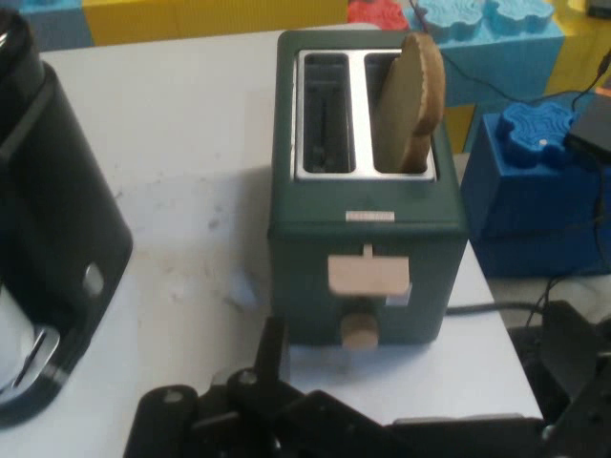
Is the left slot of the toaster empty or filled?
The left slot of the toaster is empty.

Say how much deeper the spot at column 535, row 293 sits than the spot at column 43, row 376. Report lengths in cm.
From the viewpoint, the spot at column 535, row 293 is farther than the spot at column 43, row 376 by approximately 69.5 centimetres.

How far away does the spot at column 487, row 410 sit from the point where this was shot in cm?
Looking through the camera, the spot at column 487, row 410 is about 44.3 centimetres away.

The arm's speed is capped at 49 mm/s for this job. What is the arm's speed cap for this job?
The arm's speed cap is 49 mm/s.

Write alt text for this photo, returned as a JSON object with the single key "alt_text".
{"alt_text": "A dark green toaster on a white table, seen from above a black robot gripper, with colourful blocks behind it."}

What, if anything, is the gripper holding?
The gripper doesn't appear to be holding anything.

